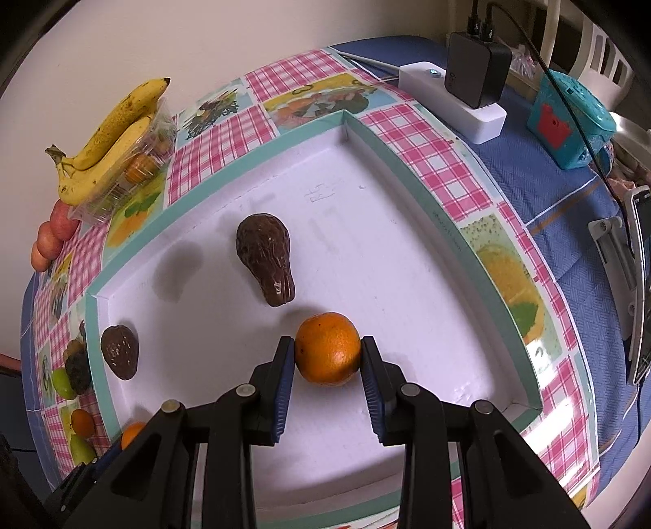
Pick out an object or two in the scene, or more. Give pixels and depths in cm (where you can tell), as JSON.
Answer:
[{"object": "black charger", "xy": [476, 68]}, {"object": "tray floor", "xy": [366, 227], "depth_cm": 15.6}, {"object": "teal toy", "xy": [570, 121]}, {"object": "white power strip", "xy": [447, 97], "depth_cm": 16.0}]

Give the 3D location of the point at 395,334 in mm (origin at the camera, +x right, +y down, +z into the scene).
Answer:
(40, 31, 135)

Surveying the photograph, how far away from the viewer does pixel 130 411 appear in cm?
15.2

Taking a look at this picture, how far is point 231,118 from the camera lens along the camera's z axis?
0.245 metres

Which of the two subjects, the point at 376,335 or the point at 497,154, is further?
the point at 497,154

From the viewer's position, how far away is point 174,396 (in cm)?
14.8

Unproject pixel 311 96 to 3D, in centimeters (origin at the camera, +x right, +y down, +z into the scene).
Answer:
(-1.5, -20.6, 22.5)

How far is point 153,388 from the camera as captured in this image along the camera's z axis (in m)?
0.153

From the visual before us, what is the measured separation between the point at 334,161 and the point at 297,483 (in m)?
0.228

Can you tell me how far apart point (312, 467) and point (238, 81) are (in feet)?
1.517

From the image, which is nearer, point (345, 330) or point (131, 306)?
point (345, 330)

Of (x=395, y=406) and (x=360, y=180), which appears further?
(x=360, y=180)

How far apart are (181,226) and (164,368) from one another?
4.56 inches

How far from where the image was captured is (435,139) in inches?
6.58

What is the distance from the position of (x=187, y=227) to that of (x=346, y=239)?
0.433 feet

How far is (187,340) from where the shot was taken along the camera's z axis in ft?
0.520

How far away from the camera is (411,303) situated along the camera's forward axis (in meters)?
0.138

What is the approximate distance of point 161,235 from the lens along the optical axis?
0.176m
